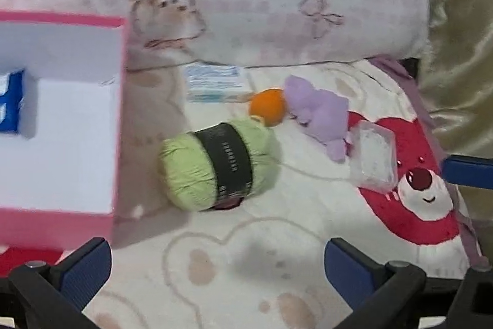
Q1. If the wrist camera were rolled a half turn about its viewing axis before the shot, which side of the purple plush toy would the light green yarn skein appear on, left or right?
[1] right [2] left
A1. 1

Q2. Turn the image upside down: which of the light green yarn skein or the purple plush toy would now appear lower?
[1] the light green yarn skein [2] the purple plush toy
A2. 2

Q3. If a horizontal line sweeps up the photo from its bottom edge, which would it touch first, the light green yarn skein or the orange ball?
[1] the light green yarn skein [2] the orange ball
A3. 1

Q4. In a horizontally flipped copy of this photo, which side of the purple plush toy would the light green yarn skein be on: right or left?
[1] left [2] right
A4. 2

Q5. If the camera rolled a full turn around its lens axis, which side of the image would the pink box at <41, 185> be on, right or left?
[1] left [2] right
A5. 1

